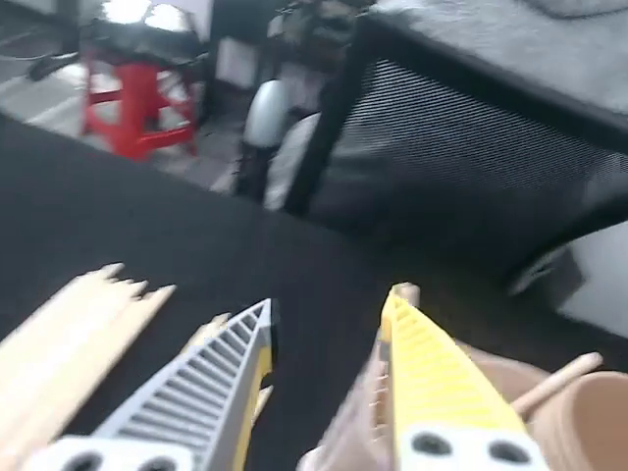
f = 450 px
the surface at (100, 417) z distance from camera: 11.7 inches
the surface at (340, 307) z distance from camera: 16.3 inches
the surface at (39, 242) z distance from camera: 15.1 inches
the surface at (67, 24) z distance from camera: 82.1 inches
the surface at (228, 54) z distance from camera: 68.1 inches
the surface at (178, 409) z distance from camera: 3.3 inches
